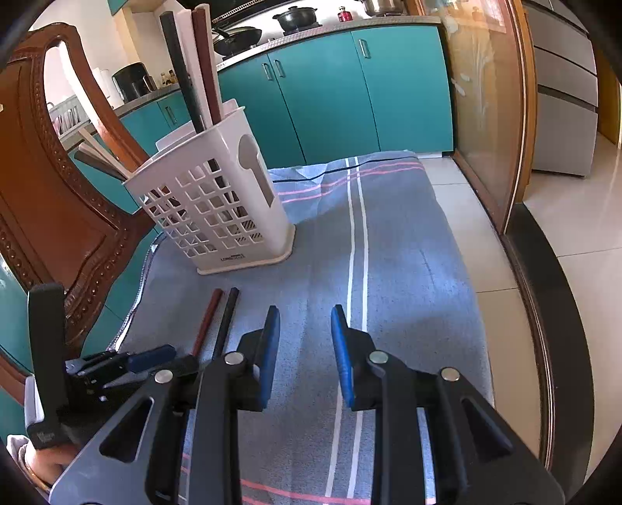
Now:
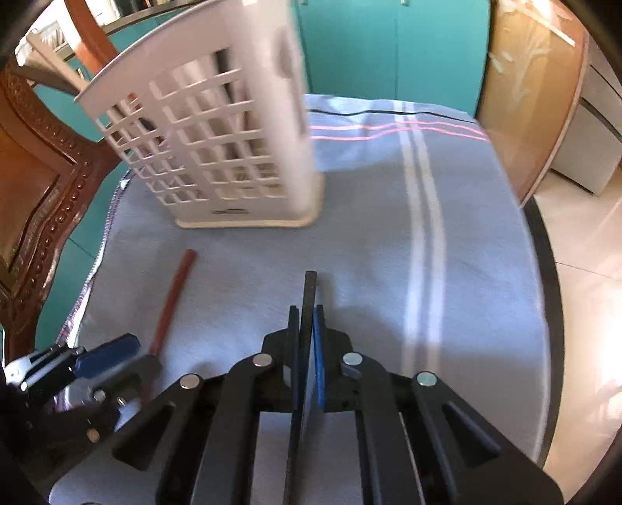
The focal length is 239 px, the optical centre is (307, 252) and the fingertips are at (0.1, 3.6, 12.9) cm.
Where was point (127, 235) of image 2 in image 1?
[159, 282]
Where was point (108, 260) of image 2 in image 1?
[145, 299]
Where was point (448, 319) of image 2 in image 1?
[375, 303]
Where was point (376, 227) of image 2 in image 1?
[327, 252]
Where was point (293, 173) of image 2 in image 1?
[265, 226]
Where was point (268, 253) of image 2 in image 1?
[258, 282]
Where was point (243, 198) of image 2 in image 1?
[239, 246]
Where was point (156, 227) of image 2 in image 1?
[180, 276]
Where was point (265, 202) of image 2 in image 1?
[254, 247]
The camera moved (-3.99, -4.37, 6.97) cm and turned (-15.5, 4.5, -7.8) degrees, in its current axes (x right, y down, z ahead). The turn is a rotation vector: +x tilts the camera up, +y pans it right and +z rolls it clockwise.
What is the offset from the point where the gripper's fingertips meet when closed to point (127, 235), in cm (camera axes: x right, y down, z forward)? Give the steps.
Match in image 1: (159, 282)
Lens distortion: too large to triangulate
Depth: about 18.6 cm
Right of the camera: about -17.8 cm
Down from the camera: about -1.7 cm
From the fingertips = (right, down, depth) - fingertips = (-17.8, -1.7, 18.6) - (0.1, 3.6, 12.9) = (-17.9, -5.3, 5.7) cm
Between the fingers? no
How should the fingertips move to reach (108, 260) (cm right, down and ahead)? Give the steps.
Match in image 1: (145, 299)
Lens distortion: too large to triangulate
Depth: about 17.2 cm
Right of the camera: about -19.4 cm
Down from the camera: about 0.8 cm
From the fingertips = (right, down, depth) - fingertips = (-19.4, 0.8, 17.2) - (0.1, 3.6, 12.9) = (-19.5, -2.8, 4.3) cm
Between the fingers? no
